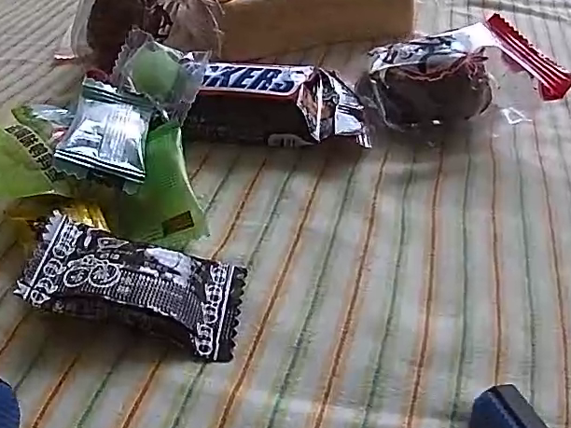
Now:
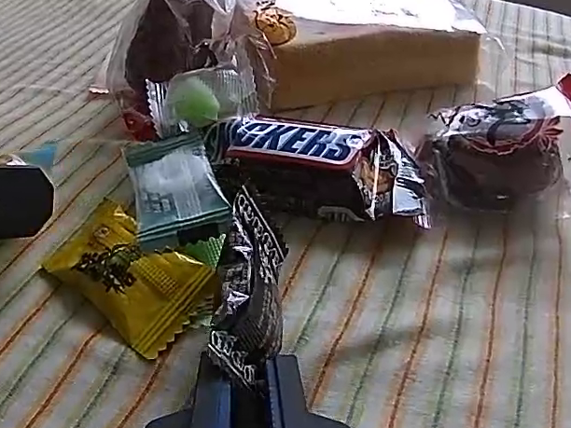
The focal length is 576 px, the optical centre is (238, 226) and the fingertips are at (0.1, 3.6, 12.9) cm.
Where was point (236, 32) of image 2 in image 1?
out of view
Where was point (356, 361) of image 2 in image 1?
[314, 256]
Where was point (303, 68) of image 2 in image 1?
[250, 21]
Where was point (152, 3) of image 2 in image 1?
out of view
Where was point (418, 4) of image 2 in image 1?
out of view
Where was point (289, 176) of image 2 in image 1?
[240, 110]
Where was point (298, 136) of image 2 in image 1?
[246, 74]
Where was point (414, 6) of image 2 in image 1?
out of view
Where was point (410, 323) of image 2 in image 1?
[358, 225]
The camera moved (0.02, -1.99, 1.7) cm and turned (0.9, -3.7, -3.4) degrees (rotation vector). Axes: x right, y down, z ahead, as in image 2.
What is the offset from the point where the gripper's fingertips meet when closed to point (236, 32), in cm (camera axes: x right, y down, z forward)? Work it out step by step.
Match in image 1: out of view, so can't triangulate
Estimated depth ≈ 19.7 cm
Right of the camera ≈ -0.1 cm
Down from the camera ≈ -6.9 cm
From the fingertips = (right, down, depth) - fingertips = (-0.1, -6.9, 19.7) - (0.1, 3.6, 12.9) = (-0.2, -10.5, 6.8) cm
Would closing now pinch that exact spot? no
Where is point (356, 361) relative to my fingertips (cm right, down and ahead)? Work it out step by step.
Match in image 1: (314, 256)
Lens distortion: small
Without the rotation = (314, 256) rotated by (-0.9, 3.7, 3.4) degrees = (350, 271)
Disparity in y = 271 - 361 = -90 px
Pixels from centre = 271 - 226 = 45 px
Depth = (focal length × move down - pixels from centre × move ahead) / disparity = (576 × (-1.99) - 45 × 1.7) / (-90) = (-1146.24 - 76.5) / (-90) = -1222.74 / (-90) = 13.6 cm
Right of the camera = (x - centre x) × depth / focal length = (356 - 238) × 13.6 / 576 = 2.8 cm
Down from the camera = (y - centre y) × depth / focal length = (361 - 226) × 13.6 / 576 = 3.2 cm
From the fingertips = (right, down, depth) - fingertips = (2.8, 3.2, 13.6) - (0.1, 3.6, 12.9) = (2.7, -0.4, 0.7) cm
Would closing now pinch that exact spot? maybe
